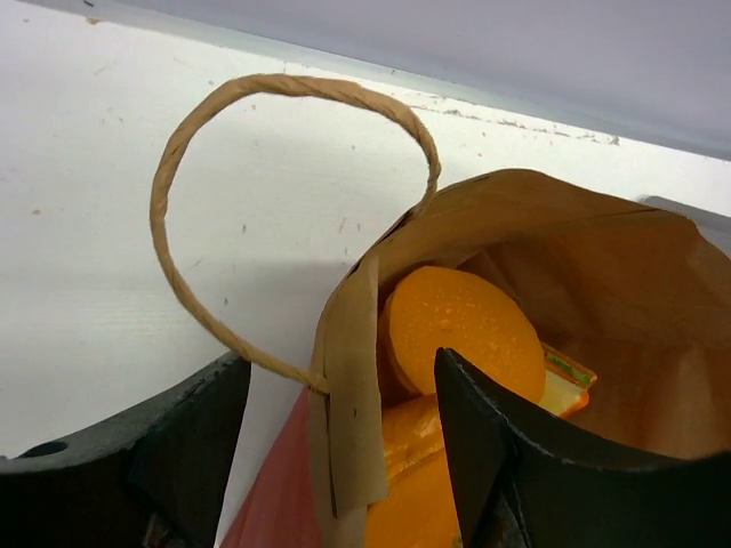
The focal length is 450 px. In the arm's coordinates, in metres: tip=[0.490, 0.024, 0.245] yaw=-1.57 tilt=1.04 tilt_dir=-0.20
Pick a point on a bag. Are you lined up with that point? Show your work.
Bag: at (618, 282)
Going straight down, the gripper lands at: (265, 350)
Error right in the picture ≈ 0.199 m
Error up in the picture ≈ 0.043 m
Picture right, in the arm's axes = (cos(yaw), sin(yaw)) = (cos(-1.57), sin(-1.57)) = (0.001, -1.000)
Picture up, in the arm's axes = (-sin(yaw), cos(yaw)) = (1.000, 0.001)
Move = error right · picture right + error up · picture up = 0.199 · (0.001, -1.000) + 0.043 · (1.000, 0.001) = (0.043, -0.199) m
Goal = tip + move = (0.490, 0.024) + (0.043, -0.199) = (0.533, -0.175) m
Distance to move = √(0.043² + (-0.199)²) = 0.204 m
Lined up (within 0.02 m)? 0.204 ≥ 0.02, so no
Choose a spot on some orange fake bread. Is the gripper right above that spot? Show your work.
Orange fake bread: at (438, 307)
Going straight down, the gripper lands at: (265, 350)
Error right in the picture ≈ 0.084 m
Error up in the picture ≈ 0.025 m
Picture right, in the arm's axes = (cos(yaw), sin(yaw)) = (cos(-1.57), sin(-1.57)) = (0.001, -1.000)
Picture up, in the arm's axes = (-sin(yaw), cos(yaw)) = (1.000, 0.001)
Move = error right · picture right + error up · picture up = 0.084 · (0.001, -1.000) + 0.025 · (1.000, 0.001) = (0.025, -0.084) m
Goal = tip + move = (0.490, 0.024) + (0.025, -0.084) = (0.515, -0.060) m
Distance to move = √(0.025² + (-0.084)²) = 0.088 m
Lined up (within 0.02 m)? 0.088 ≥ 0.02, so no
